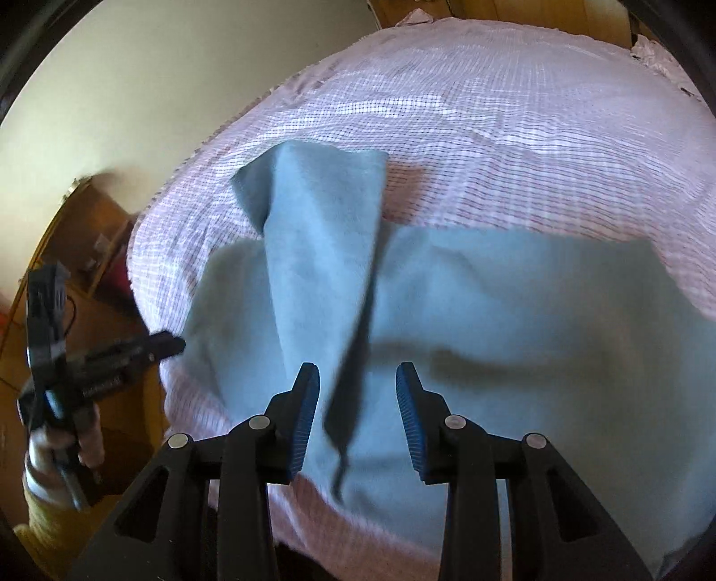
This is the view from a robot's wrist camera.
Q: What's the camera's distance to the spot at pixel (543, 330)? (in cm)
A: 11.8 cm
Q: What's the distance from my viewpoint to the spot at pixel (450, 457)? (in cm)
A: 6.5 cm
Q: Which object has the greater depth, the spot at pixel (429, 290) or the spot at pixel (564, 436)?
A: The spot at pixel (429, 290)
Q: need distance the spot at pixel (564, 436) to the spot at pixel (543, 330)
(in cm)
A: 5.8 cm
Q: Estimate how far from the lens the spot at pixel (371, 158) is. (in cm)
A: 17.0 cm
